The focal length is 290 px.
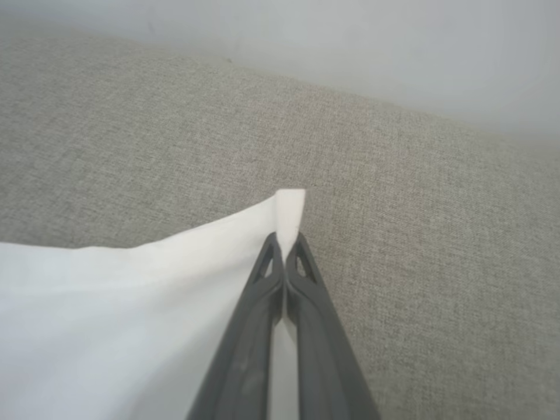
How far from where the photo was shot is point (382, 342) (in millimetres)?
102

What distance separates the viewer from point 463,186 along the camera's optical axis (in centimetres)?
14.8

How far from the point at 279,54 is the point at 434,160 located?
0.240m

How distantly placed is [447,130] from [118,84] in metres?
0.206

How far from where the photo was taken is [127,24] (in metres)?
0.354

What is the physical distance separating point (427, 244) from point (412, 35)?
0.790ft

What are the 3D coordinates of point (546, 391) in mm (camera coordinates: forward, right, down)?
(93, 100, 68)

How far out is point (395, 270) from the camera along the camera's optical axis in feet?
0.389

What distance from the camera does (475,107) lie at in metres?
0.305

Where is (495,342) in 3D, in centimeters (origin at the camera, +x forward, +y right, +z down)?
(10.3, 8.5, 5.2)

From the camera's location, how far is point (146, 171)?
145mm

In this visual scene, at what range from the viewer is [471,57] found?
0.270 meters

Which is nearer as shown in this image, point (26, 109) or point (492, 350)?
point (492, 350)

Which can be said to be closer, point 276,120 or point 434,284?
point 434,284

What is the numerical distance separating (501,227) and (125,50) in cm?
25.9

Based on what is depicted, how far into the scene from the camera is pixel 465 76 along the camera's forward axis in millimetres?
285

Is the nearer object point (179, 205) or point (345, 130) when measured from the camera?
point (179, 205)
